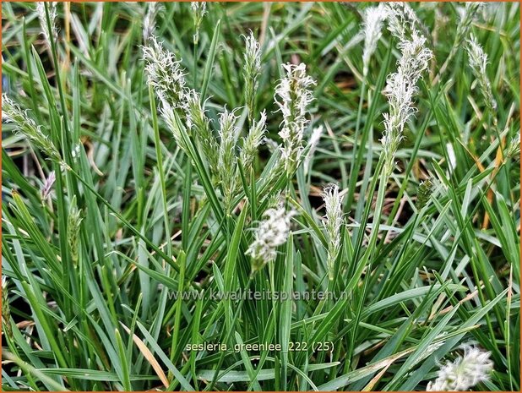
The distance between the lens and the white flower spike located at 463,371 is 0.326 metres.
